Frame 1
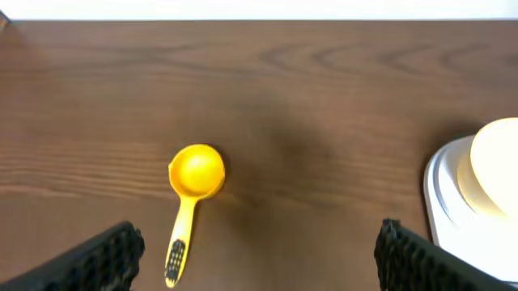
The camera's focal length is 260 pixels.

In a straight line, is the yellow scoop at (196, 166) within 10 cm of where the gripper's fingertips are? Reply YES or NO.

NO

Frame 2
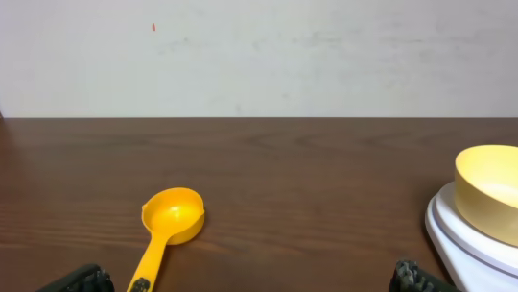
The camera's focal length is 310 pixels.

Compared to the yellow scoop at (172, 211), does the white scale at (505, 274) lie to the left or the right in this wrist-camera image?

Right

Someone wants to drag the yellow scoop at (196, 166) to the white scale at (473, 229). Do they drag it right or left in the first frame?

Right

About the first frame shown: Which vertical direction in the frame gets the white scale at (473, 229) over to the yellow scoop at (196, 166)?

Up

